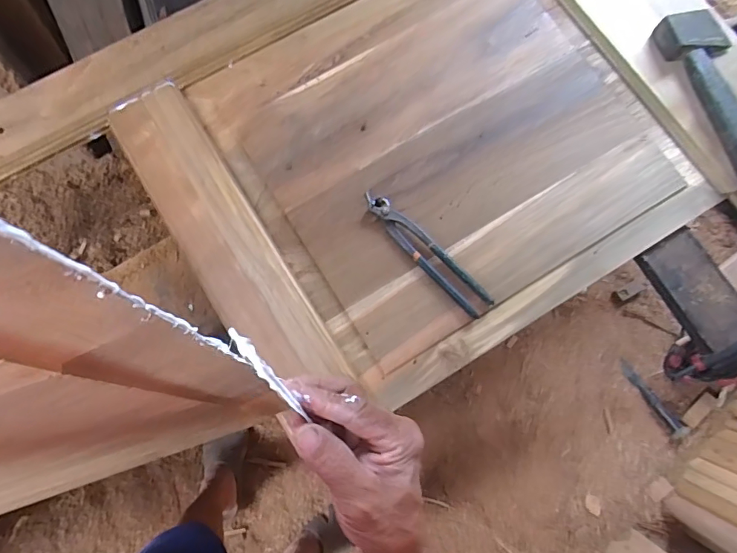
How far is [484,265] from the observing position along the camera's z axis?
27.06 inches

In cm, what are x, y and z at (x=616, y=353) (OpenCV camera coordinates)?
(66.4, 21.0, 129.2)

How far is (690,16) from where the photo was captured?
76.9 centimetres

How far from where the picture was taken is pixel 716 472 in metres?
1.12

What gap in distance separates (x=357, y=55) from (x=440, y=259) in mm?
353

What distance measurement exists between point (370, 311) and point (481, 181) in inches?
9.94

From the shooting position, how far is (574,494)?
3.920 ft

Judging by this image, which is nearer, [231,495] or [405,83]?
[405,83]

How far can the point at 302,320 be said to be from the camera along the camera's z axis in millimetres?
661

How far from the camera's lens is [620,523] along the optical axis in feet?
3.82

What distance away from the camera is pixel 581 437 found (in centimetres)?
124.2

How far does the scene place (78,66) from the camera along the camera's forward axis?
2.510ft

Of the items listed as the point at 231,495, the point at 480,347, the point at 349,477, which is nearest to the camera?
the point at 349,477

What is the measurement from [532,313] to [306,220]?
13.59 inches

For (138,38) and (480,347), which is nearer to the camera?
(480,347)

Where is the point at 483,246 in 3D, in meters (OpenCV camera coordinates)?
(0.164, -0.041, 0.695)

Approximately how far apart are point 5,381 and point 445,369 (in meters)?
0.54

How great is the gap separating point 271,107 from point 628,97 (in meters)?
0.54

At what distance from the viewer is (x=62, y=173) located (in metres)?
1.10

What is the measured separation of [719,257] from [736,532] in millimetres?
677

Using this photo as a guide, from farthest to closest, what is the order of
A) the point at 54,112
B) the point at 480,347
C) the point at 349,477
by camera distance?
the point at 54,112
the point at 480,347
the point at 349,477

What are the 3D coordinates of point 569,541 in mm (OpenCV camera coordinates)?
(496, 656, 1156)
